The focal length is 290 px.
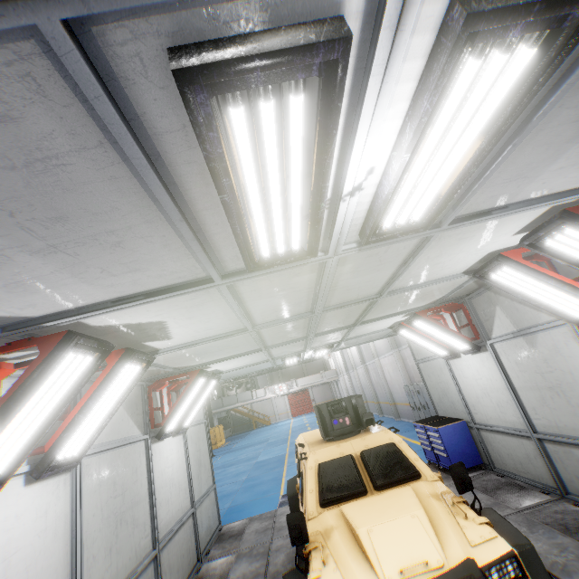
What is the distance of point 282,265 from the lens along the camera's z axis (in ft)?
8.49

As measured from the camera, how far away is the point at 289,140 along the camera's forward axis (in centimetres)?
136

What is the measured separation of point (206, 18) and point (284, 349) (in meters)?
6.82

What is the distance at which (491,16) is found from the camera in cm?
100

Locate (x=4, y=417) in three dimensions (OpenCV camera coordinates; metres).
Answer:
(-2.39, 1.07, 2.43)

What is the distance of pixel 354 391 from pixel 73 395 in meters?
30.8

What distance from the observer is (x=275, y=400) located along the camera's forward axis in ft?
162

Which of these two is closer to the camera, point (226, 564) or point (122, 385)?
point (122, 385)

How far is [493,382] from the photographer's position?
6477 mm

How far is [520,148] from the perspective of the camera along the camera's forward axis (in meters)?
1.96

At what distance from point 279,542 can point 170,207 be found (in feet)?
26.2

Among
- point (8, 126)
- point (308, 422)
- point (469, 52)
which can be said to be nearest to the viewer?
point (8, 126)

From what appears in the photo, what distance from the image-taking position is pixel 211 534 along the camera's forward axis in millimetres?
7766

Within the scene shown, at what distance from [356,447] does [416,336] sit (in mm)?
4216

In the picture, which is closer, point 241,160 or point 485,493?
point 241,160

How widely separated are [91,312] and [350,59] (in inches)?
102

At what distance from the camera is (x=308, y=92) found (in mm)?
1158

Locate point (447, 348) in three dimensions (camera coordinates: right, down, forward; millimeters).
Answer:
(4077, 1530, 7477)

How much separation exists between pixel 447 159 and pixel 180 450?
808 centimetres

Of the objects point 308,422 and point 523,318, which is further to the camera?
point 308,422

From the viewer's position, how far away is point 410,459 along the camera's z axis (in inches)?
155

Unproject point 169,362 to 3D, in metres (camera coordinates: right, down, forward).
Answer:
(-2.19, 1.33, 5.28)

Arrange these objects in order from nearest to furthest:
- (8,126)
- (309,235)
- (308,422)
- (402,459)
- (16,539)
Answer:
(8,126) < (309,235) < (16,539) < (402,459) < (308,422)
